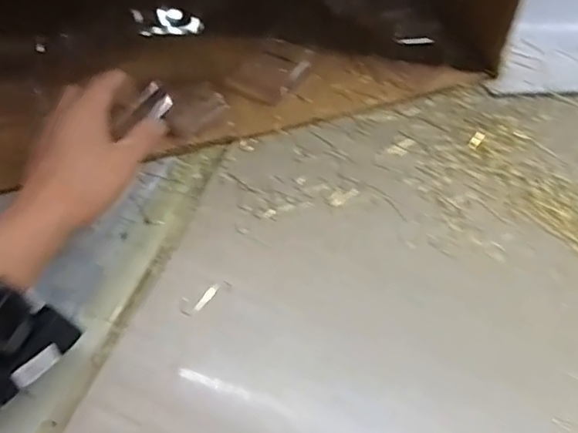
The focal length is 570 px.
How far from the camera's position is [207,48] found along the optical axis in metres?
0.61

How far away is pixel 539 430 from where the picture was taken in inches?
14.95

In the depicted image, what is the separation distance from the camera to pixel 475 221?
0.49 m

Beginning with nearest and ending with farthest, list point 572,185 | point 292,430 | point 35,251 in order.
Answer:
1. point 35,251
2. point 292,430
3. point 572,185

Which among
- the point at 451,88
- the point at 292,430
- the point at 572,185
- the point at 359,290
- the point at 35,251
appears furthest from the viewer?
the point at 451,88

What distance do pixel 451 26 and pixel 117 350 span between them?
45.4cm

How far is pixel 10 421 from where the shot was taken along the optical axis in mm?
395

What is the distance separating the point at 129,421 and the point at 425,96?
41.1 centimetres

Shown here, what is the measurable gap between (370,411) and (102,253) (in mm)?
253

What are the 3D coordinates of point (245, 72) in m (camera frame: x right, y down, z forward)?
(-0.046, -0.149, 0.596)

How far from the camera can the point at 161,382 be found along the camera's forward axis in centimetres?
42.4

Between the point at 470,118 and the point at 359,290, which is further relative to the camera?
the point at 470,118

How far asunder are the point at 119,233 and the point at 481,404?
31.8cm

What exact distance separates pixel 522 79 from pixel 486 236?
0.707ft

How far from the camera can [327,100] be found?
1.914ft

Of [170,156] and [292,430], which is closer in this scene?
[292,430]

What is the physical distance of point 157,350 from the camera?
17.06 inches

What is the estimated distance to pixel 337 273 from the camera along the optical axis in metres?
0.47

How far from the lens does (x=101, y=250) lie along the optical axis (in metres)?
0.49

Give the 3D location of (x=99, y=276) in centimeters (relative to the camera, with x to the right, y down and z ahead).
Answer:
(-15.6, 4.9, 47.4)

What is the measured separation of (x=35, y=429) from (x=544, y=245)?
1.355ft

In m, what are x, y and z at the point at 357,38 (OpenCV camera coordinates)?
(0.075, -0.193, 0.624)
